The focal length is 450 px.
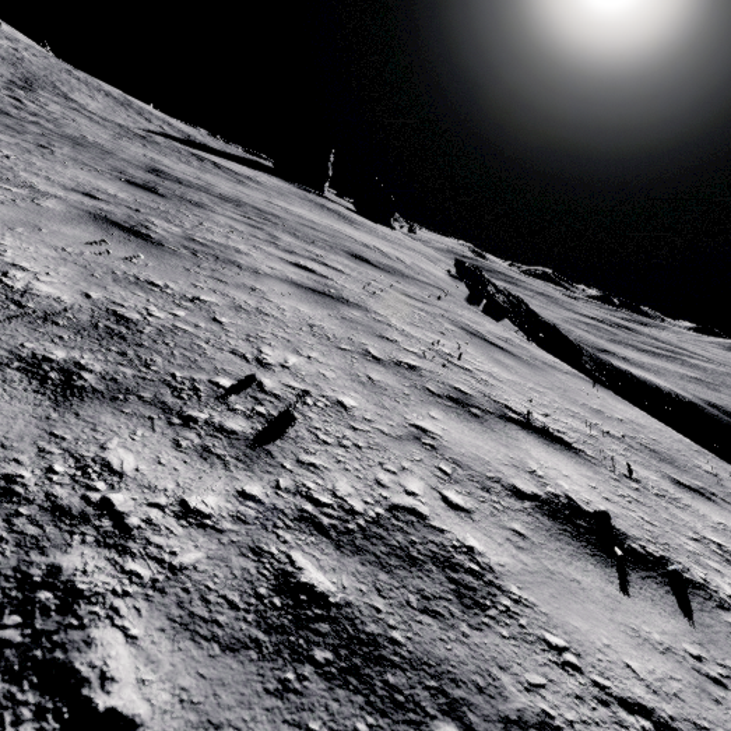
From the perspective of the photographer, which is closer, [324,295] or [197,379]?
[197,379]

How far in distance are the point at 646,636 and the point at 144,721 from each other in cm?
124

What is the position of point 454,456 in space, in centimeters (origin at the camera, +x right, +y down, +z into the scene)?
(36, 37, 182)

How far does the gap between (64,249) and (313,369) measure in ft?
5.55

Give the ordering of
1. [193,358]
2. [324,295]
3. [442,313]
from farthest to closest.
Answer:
1. [442,313]
2. [324,295]
3. [193,358]

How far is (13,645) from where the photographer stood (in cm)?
61

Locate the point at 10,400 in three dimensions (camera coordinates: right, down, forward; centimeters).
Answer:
(-95, 9, 113)

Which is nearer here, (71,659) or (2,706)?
(2,706)

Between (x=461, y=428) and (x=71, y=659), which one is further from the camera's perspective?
(x=461, y=428)

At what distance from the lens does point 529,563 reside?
4.28 feet

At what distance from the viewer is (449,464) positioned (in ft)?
5.67

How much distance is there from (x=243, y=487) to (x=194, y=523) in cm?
20

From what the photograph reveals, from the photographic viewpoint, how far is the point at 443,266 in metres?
26.6

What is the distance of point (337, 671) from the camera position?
77 centimetres

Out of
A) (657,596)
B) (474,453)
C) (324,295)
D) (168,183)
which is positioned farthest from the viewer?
(168,183)

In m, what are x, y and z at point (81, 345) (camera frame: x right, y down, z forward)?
(-1.02, -0.07, 1.55)

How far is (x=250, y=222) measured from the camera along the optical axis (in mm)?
7768

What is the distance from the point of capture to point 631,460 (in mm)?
3101

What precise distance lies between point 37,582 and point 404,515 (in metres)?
0.90

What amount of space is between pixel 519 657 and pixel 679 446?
4503 millimetres

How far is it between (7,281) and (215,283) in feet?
4.36

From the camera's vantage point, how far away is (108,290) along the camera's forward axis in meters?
2.18

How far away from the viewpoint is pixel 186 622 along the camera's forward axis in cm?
75
